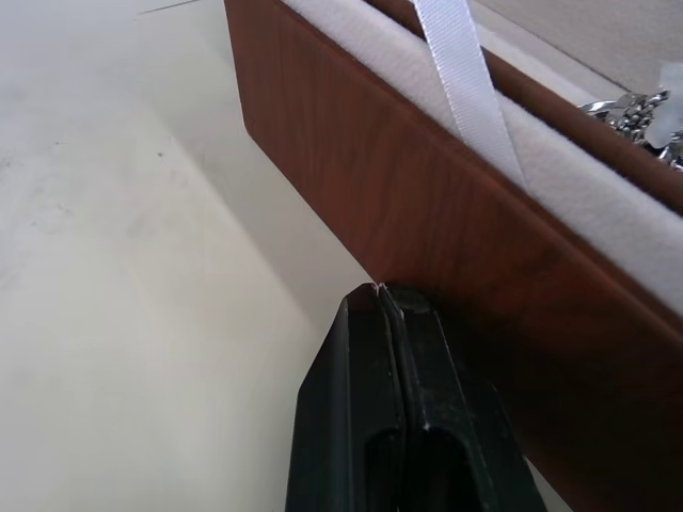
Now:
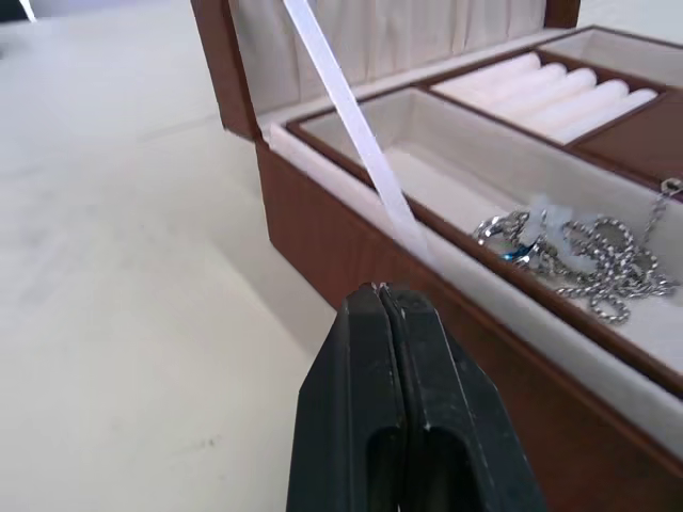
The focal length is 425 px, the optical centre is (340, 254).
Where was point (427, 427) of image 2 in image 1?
on the gripper
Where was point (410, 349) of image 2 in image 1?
on the gripper
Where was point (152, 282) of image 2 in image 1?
[156, 266]
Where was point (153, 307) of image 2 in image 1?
[161, 317]
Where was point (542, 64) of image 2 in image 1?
out of view
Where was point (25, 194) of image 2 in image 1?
out of view
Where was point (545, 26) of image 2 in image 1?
out of view
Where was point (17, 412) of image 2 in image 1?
out of view
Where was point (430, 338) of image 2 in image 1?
on the gripper
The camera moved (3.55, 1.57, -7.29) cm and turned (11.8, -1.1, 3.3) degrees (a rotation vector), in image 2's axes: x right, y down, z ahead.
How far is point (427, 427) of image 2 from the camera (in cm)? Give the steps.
In image 1: it moves with the camera, so can't triangulate
Estimated depth: about 5.5 cm
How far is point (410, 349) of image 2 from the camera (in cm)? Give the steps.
In image 1: it moves with the camera, so can't triangulate
Estimated depth: about 6.7 cm
